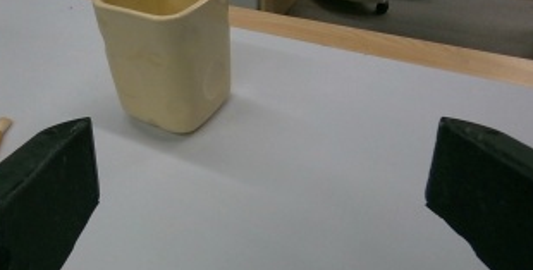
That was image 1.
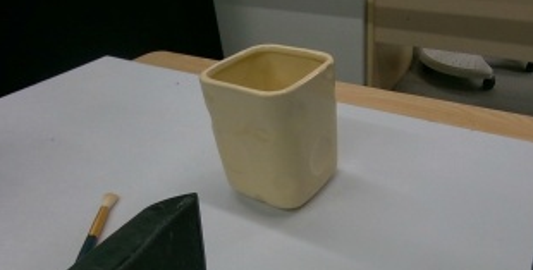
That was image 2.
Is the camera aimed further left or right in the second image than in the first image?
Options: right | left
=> left
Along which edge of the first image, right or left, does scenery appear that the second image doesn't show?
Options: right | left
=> right
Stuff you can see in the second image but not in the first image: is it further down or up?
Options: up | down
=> up
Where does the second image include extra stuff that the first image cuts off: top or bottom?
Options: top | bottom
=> top
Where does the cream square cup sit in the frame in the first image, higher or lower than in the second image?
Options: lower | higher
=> higher
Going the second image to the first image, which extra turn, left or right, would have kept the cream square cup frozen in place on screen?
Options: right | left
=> left
